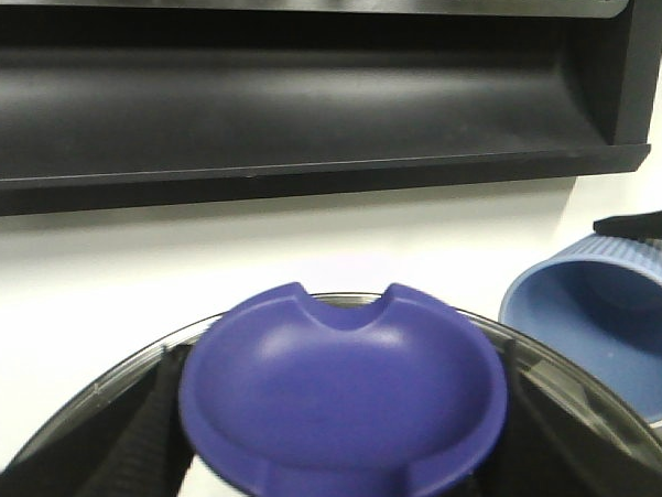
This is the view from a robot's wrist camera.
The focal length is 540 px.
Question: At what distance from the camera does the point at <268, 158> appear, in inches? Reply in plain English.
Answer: The depth of the point at <268, 158> is 14.6 inches.

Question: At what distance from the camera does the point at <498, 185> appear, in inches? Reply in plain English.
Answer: The depth of the point at <498, 185> is 19.2 inches.

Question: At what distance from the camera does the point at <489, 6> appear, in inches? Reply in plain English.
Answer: The depth of the point at <489, 6> is 14.9 inches.

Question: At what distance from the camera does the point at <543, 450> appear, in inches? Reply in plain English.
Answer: The depth of the point at <543, 450> is 2.8 inches.

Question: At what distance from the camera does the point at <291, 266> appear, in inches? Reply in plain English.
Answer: The depth of the point at <291, 266> is 17.8 inches.

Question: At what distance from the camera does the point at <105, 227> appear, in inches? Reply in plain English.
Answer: The depth of the point at <105, 227> is 15.9 inches.

